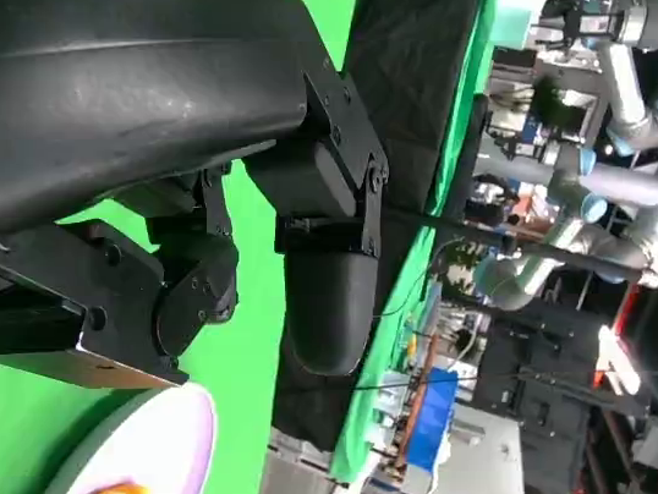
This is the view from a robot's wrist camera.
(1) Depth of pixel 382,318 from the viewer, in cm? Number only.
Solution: 101.2
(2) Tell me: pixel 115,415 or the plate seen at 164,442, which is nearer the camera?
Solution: pixel 115,415
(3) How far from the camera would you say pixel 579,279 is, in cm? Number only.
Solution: 576.2
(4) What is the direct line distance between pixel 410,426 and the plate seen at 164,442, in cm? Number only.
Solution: 89.9
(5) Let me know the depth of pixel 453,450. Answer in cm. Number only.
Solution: 155.6
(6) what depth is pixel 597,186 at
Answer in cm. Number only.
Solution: 148.2
